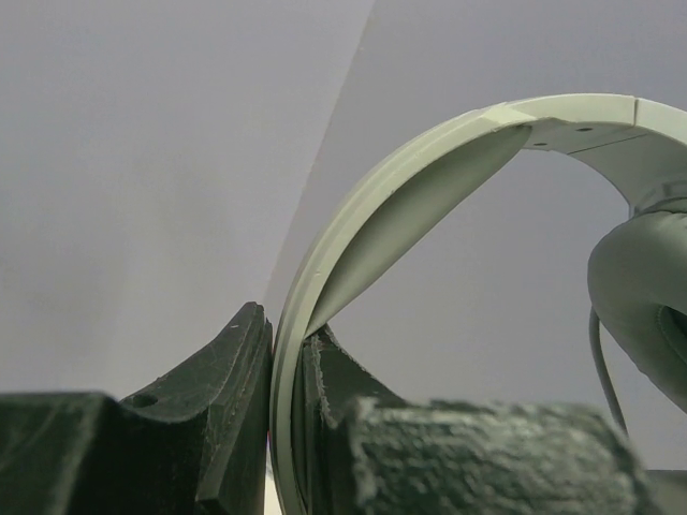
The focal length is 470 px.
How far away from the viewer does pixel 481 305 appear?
0.498 meters

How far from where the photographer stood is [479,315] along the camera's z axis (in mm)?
503

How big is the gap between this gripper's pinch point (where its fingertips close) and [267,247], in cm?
46.0

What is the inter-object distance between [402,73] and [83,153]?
318 millimetres

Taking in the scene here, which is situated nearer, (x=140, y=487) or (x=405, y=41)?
(x=140, y=487)

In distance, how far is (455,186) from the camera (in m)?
0.127

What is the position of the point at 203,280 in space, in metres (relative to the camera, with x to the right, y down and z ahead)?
(-0.162, 0.027, 0.525)

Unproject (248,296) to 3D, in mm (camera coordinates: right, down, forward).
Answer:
(-133, 54, 638)

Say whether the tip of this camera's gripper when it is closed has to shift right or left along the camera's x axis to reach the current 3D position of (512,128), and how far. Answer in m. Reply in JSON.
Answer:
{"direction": "right", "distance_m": 0.063}

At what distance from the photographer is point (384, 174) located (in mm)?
119

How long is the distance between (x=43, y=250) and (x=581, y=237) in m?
0.467

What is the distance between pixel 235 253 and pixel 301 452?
0.457m

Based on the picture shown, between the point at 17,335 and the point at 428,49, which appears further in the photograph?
the point at 428,49

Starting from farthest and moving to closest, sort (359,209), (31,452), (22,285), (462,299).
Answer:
(462,299) → (22,285) → (359,209) → (31,452)

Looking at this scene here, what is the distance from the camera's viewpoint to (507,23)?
1.405ft

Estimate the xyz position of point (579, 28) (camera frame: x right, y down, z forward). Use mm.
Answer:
(195, -190, 404)

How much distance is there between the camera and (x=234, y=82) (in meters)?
0.420

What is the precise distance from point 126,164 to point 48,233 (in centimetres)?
8.5

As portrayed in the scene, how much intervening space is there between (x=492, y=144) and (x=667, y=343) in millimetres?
96

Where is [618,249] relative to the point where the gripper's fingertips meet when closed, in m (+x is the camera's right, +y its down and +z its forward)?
(0.104, -0.021, 0.004)

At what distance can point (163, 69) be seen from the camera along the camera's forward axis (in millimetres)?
364

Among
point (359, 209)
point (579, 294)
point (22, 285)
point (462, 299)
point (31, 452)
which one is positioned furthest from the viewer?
point (462, 299)

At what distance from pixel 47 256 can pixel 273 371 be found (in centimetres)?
34.2

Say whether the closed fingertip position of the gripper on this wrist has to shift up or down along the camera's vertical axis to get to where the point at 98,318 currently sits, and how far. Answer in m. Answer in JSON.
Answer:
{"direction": "down", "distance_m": 0.039}

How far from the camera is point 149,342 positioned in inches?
20.08

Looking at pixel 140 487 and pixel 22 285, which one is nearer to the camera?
pixel 140 487

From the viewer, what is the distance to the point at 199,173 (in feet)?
1.450
